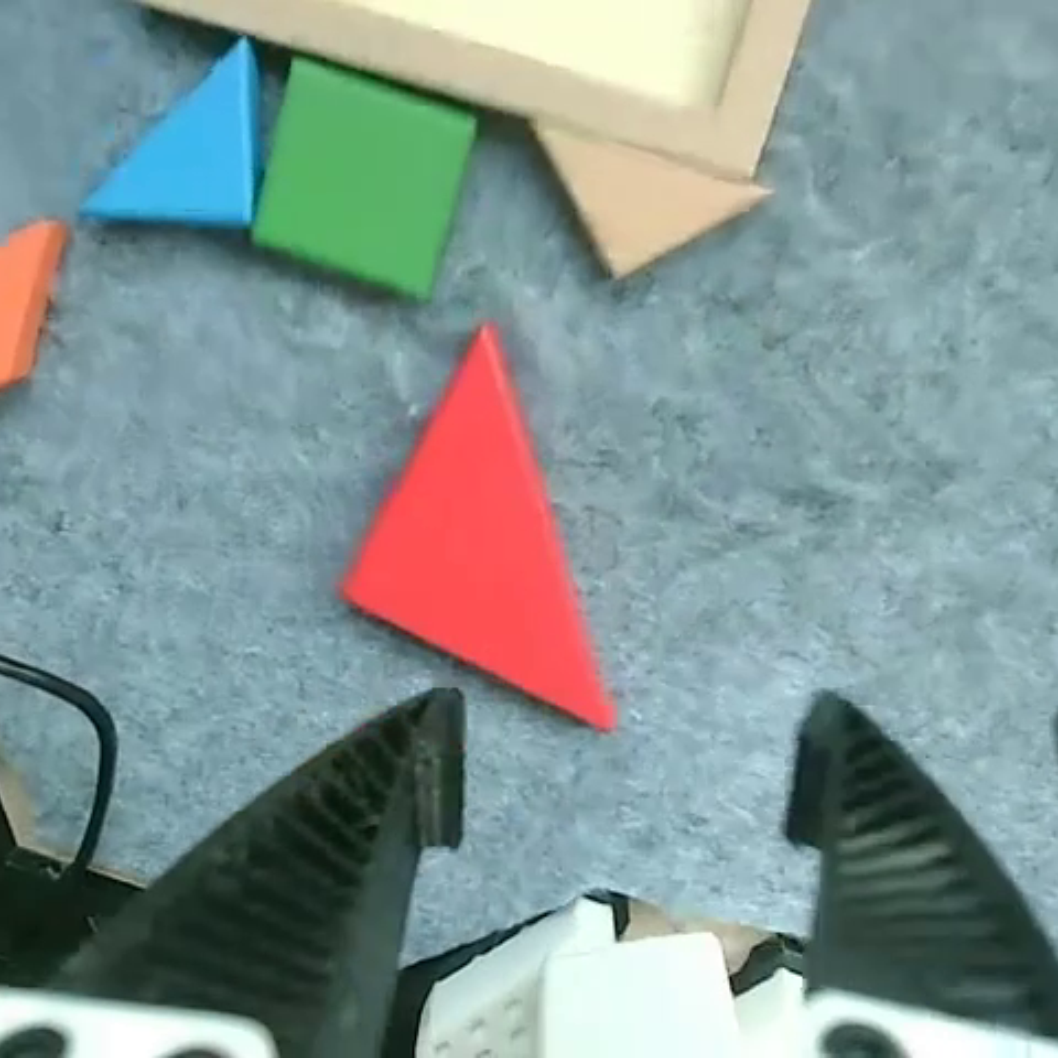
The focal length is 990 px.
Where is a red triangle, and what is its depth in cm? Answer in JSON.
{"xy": [461, 563], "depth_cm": 21.2}
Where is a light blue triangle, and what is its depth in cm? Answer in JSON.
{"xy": [197, 166], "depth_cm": 18.8}
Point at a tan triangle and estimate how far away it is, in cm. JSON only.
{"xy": [642, 203], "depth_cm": 18.7}
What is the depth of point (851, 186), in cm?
19.2
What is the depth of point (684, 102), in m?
0.187
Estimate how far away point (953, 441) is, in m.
0.205
